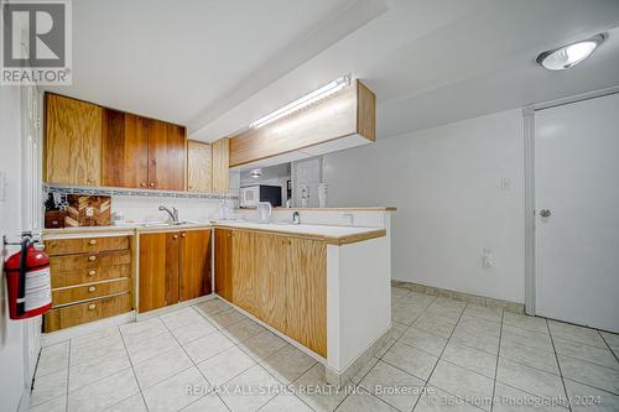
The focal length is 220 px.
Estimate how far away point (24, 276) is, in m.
0.946
